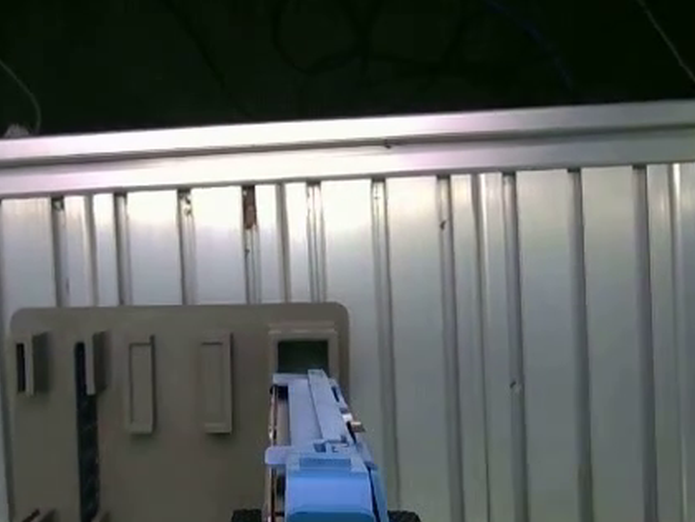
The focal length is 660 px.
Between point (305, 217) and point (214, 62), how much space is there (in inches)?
36.54

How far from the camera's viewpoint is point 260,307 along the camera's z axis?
1.292 ft

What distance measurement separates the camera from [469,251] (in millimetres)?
413

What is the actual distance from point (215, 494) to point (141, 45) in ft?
3.448

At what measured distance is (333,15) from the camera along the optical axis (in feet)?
4.106

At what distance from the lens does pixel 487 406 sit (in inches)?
16.27

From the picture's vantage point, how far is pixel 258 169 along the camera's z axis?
40.3 centimetres

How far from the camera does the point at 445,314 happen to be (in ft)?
1.356

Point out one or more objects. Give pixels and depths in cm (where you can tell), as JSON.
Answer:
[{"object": "fixture plate", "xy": [181, 428], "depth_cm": 38.7}, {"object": "disk", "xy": [323, 453]}]

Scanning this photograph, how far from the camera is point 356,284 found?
407 mm

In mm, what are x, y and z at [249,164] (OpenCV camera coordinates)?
(-61, -59, 403)

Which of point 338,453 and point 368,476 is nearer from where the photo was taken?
point 368,476

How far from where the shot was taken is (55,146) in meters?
0.392

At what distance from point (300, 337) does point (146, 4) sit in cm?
107.3

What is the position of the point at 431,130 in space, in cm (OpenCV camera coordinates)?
(5.0, -7.9, 41.0)

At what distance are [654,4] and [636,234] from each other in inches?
42.21

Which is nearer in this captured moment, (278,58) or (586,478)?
(586,478)

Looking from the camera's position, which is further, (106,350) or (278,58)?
(278,58)
